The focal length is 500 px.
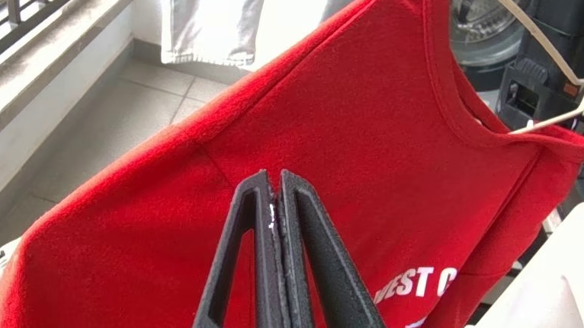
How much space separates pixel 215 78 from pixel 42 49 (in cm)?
63.6

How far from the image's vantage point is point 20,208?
3.479 feet

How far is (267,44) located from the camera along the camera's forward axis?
0.998 meters

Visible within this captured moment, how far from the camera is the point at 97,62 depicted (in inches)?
54.35

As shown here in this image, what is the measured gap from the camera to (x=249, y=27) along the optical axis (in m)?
0.954

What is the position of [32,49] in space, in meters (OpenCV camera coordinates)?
(-0.597, -0.265, 1.097)

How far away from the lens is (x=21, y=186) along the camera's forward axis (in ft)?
3.568

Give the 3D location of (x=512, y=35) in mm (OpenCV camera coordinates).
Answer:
(640, -373, 1581)

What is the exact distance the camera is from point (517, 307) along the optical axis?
483 mm

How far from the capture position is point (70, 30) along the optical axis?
3.961 feet

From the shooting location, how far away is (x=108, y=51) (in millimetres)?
1442

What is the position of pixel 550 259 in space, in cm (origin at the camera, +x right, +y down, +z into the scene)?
(21.9, 8.3, 44.5)

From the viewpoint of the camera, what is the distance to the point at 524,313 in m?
0.469

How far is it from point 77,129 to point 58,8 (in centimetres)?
31.4
